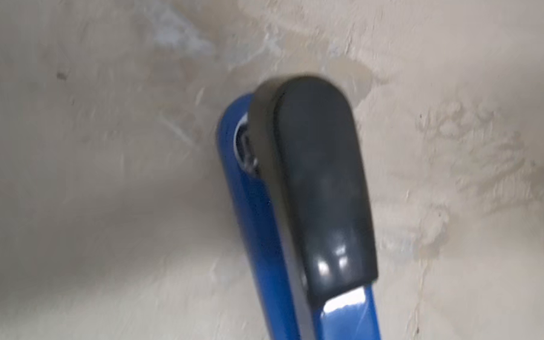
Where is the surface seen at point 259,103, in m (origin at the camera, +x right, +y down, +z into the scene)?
(-0.003, -0.018, 0.123)

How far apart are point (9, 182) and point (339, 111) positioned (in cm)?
11.6

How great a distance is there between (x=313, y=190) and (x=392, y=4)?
131mm

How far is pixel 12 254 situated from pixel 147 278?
0.043 m

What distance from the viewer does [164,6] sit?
0.176 m

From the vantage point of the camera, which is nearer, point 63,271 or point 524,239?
point 63,271

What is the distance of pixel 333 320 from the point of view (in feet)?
0.412

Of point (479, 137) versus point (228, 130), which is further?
point (479, 137)

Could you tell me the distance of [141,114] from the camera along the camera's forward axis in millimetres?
169

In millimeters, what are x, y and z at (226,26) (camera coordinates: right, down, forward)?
(-18, -57, 181)

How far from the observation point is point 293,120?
0.115 metres

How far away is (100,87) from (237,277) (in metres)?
0.086

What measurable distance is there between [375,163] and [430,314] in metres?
0.077

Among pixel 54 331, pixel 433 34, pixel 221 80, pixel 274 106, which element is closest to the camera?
pixel 274 106

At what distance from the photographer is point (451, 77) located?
0.209 m

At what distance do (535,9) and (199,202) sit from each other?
0.227 metres

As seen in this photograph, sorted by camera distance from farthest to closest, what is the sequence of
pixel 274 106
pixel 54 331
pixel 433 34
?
1. pixel 433 34
2. pixel 54 331
3. pixel 274 106

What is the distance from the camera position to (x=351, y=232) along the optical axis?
0.121m

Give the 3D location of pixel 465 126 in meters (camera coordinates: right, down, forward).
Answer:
(0.106, -0.022, 0.208)

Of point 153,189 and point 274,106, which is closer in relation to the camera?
point 274,106

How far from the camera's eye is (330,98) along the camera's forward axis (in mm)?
118

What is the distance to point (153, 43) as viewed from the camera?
0.173 meters

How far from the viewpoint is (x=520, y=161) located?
216 mm
